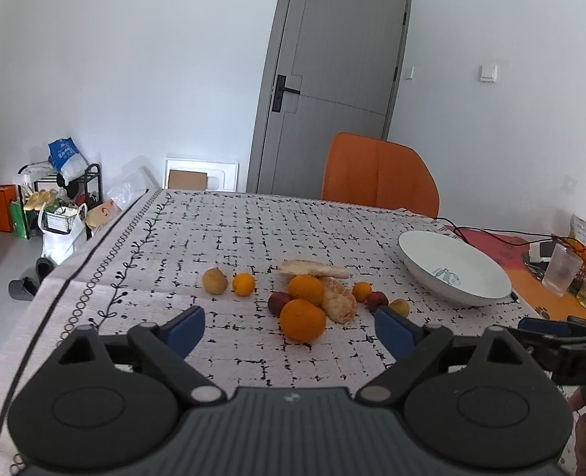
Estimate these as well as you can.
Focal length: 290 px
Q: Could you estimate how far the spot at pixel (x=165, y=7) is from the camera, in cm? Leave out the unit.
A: 119.3
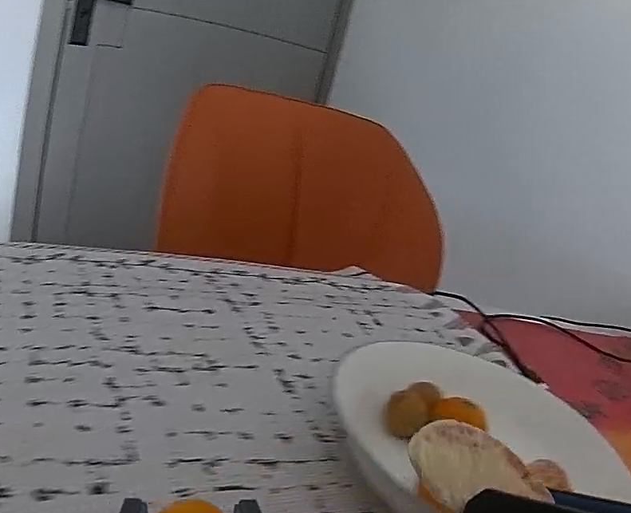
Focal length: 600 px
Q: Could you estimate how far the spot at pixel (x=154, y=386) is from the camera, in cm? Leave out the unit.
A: 31.2
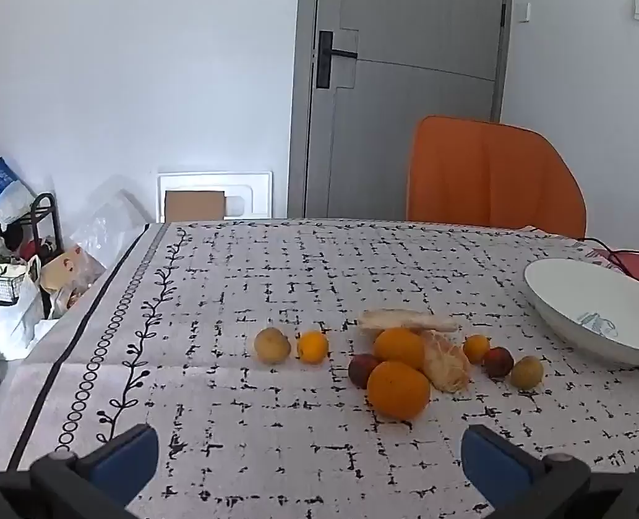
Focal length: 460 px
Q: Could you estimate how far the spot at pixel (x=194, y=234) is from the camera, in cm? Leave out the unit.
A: 58.6
